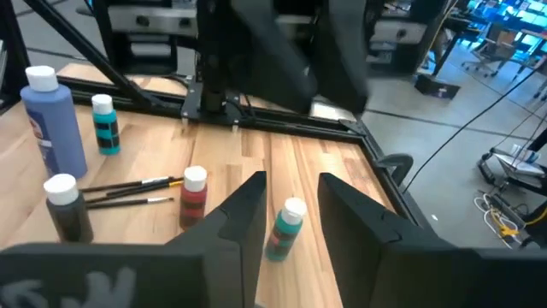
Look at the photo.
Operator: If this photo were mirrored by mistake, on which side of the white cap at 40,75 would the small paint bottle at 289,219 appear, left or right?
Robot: left
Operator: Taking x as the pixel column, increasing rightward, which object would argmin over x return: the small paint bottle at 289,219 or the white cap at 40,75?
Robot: the white cap
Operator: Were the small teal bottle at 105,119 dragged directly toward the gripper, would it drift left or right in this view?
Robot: right
